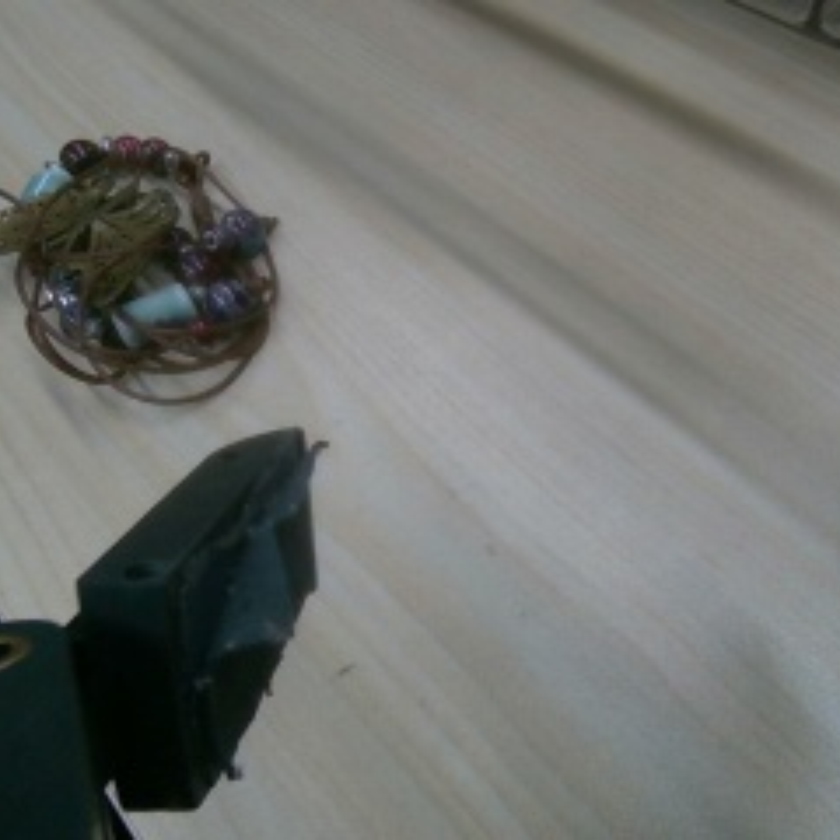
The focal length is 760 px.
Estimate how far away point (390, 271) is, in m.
0.170
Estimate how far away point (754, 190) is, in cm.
17.8
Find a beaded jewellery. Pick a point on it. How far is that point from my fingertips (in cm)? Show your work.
Where the fingertips would meet: pixel (573, 464), depth ~ 11.2 cm
Beaded jewellery: pixel (145, 295), depth ~ 15.5 cm
Ahead = object depth - fingertip depth = 15.5 - 11.2 = 4.3 cm
Right of the fingertips ~ -8.4 cm
Down from the fingertips ~ -3.2 cm
Distance = sqrt(ahead**2 + right**2 + down**2) = sqrt(4.3**2 + (-8.4)**2 + (-3.2)**2) = 10.0 cm
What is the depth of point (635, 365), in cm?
15.4
